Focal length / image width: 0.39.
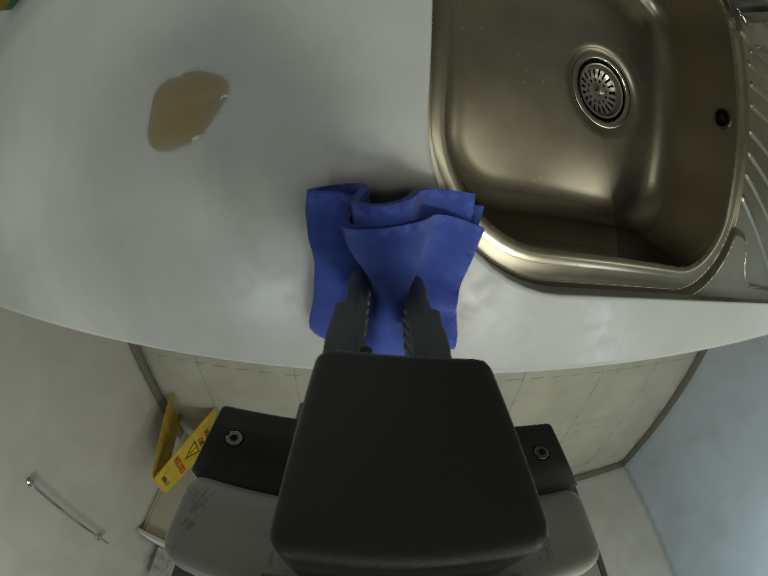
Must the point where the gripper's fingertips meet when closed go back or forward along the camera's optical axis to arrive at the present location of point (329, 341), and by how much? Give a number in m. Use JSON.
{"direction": "back", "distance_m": 0.065}

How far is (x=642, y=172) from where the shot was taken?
11.12 inches

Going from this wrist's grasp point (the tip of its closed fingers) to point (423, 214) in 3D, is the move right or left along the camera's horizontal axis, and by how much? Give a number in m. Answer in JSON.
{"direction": "right", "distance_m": 0.019}

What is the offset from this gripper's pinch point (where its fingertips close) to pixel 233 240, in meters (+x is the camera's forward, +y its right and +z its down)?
(0.009, -0.100, -0.031)

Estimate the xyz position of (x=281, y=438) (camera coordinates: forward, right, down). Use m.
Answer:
(0.054, -0.021, 0.031)

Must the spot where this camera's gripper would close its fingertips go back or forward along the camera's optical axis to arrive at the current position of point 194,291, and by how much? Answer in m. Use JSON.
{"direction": "forward", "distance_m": 0.026}

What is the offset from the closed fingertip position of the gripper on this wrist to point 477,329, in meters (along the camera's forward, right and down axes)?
(0.038, 0.066, 0.031)

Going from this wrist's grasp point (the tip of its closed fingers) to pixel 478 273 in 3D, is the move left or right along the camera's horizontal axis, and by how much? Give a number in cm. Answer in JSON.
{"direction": "right", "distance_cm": 6.0}

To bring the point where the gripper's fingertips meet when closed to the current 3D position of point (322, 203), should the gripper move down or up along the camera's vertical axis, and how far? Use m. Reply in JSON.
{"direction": "up", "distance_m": 0.044}

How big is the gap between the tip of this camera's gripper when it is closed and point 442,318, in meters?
0.043

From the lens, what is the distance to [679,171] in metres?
0.238

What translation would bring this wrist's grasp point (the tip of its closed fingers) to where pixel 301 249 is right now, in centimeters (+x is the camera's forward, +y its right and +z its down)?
(1.3, -5.3, -2.3)

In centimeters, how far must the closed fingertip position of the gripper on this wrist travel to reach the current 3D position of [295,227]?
6.7

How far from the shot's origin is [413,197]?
0.415 ft

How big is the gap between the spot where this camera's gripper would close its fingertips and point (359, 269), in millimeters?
18

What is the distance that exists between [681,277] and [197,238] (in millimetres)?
454

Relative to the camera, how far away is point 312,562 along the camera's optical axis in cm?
2.0

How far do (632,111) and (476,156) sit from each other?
0.253 m

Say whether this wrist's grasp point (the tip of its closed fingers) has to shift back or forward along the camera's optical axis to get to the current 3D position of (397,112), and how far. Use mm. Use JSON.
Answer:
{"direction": "back", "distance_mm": 24}

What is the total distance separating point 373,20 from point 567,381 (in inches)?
72.84
